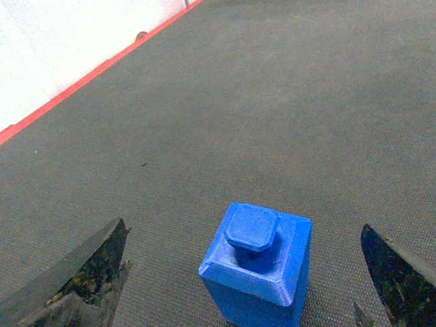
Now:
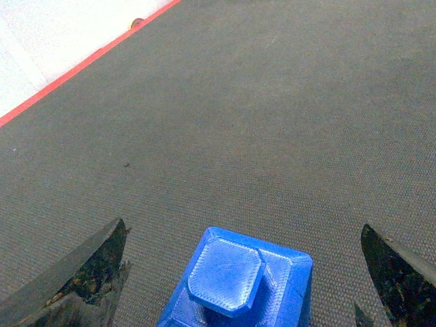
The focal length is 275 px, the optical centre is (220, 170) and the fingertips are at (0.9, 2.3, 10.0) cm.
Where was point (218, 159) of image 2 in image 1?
[226, 159]
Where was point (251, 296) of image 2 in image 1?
[271, 238]
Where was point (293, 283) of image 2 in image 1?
[297, 236]
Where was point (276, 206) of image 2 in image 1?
[278, 196]
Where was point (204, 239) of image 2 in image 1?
[233, 207]
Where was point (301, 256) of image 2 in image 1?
[302, 220]
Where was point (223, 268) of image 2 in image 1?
[250, 222]
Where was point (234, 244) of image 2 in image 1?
[257, 207]
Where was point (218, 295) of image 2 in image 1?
[248, 238]
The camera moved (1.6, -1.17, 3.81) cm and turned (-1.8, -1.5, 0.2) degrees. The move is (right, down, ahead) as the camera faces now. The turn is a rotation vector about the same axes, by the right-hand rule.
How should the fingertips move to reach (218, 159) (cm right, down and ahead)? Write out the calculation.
In image 1: (226, 159)
Lens distortion: small
Corrected for the turn = (226, 159) rotated by (1.8, 1.5, -0.2) degrees = (233, 150)
Disparity in x = 233 - 218 = 15 px
Pixels from centre = 233 - 220 = 13 px
Depth = (focal length * move right - pixels from centre * move ahead) / disparity = (275 * 1.6 - 13 * 3.81) / 15 = (440 - 49.53) / 15 = 390.47 / 15 = 26.0 cm
Right of the camera = (x - centre x) * depth / focal length = (218 - 220) * 26.0 / 275 = -0.2 cm
Down from the camera = (y - centre y) * depth / focal length = (159 - 170) * 26.0 / 275 = -1.0 cm
From the fingertips = (right, down, depth) - fingertips = (-0.2, -1.0, 26.0) - (0.9, 2.3, 10.0) = (-1.1, -3.3, 16.0) cm
Would the fingertips close on that exact spot? no
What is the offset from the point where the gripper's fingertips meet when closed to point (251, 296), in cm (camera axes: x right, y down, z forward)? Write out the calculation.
In image 1: (271, 238)
Lens distortion: small
Corrected for the turn = (271, 238) rotated by (1.8, 1.5, -0.2) degrees = (278, 229)
Disparity in y = 229 - 296 = -67 px
Pixels from centre = 229 - 170 = 59 px
Depth = (focal length * move down - pixels from centre * move ahead) / disparity = (275 * (-1.17) - 59 * 3.81) / (-67) = (-321.75 - 224.79) / (-67) = -546.54 / (-67) = 8.2 cm
Right of the camera = (x - centre x) * depth / focal length = (251 - 220) * 8.2 / 275 = 0.9 cm
Down from the camera = (y - centre y) * depth / focal length = (296 - 170) * 8.2 / 275 = 3.8 cm
From the fingertips = (right, down, depth) - fingertips = (0.9, 3.8, 8.2) - (0.9, 2.3, 10.0) = (0.0, 1.5, -1.8) cm
Would the fingertips close on that exact spot? yes
